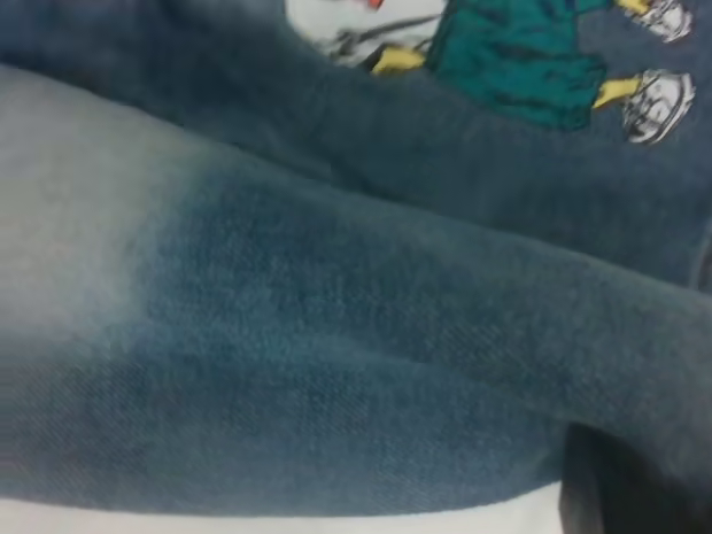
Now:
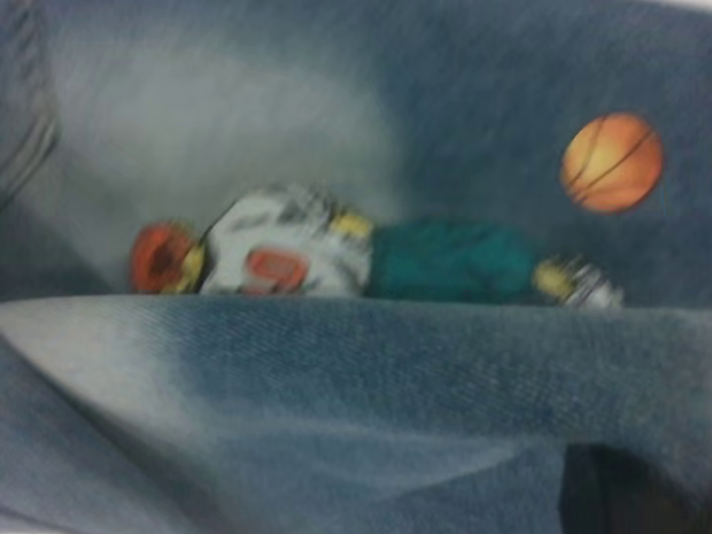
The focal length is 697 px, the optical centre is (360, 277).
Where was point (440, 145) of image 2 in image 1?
out of view
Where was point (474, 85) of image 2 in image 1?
out of view
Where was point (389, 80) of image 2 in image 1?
out of view
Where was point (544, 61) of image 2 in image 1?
out of view
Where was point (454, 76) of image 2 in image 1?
out of view
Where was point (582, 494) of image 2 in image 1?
on the gripper
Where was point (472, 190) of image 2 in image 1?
out of view
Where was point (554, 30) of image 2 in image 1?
out of view
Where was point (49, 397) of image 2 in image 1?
out of view
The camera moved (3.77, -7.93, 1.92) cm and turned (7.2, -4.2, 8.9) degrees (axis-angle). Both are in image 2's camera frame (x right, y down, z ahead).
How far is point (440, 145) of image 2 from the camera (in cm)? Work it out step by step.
Same point in image 1: out of view, so can't triangulate
Depth by eye ~ 22.6 cm
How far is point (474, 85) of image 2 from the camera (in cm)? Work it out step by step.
Same point in image 1: out of view, so can't triangulate
Depth by eye ~ 22.2 cm
